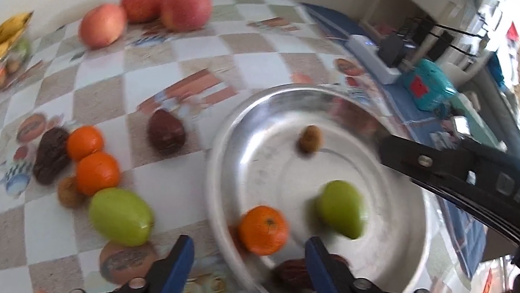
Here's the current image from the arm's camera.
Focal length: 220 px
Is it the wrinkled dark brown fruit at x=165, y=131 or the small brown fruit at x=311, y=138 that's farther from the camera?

the small brown fruit

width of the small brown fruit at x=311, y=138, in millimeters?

23 mm

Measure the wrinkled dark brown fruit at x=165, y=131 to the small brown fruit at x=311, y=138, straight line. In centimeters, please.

13.7 cm

